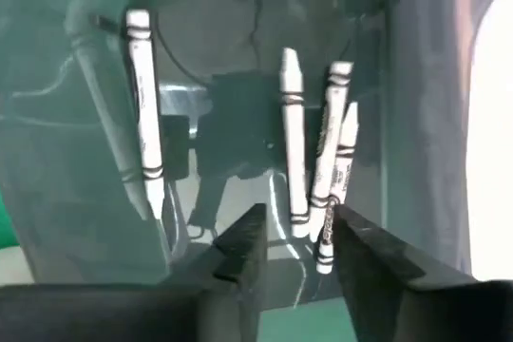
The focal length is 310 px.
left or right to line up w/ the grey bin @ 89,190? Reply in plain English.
To line up with the grey bin @ 89,190, the gripper must shift left.
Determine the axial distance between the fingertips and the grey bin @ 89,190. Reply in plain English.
The grey bin @ 89,190 lies ahead of the gripper tips, along the gripper axis, by 44 millimeters.
